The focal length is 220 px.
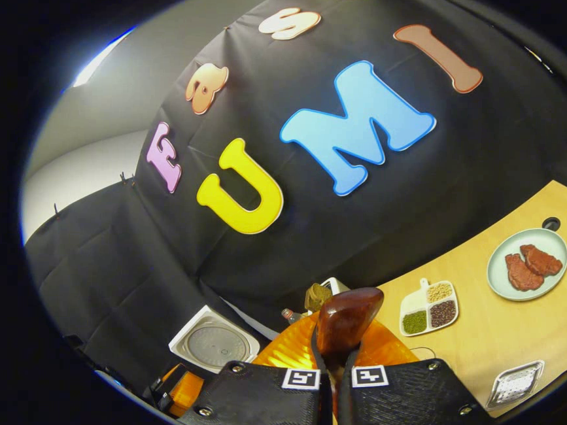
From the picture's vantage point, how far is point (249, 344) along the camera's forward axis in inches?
20.85

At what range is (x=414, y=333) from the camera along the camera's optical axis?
1.143 feet

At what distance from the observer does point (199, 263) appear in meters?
0.947

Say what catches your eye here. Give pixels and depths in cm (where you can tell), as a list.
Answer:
- wooden table [501, 329]
- cooker lid [214, 342]: 49.8 cm
- metal chopstick holder [514, 382]

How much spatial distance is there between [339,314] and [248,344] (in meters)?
0.629

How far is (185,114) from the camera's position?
764 millimetres

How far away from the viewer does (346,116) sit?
494 mm

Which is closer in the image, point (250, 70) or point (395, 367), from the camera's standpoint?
point (395, 367)

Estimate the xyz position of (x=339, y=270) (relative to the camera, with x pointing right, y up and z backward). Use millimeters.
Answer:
(185, -226, -681)

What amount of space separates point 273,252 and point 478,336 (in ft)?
2.318

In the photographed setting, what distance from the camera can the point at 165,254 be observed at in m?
0.989

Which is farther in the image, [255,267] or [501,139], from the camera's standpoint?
[255,267]

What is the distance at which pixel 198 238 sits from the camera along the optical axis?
0.915 metres

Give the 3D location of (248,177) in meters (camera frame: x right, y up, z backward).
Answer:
(-0.121, 0.134, -0.709)

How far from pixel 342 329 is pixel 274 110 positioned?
25.89 inches

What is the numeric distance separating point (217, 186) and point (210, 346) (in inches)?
24.83

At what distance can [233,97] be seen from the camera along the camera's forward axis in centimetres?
63.4

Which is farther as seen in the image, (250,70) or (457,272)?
(250,70)
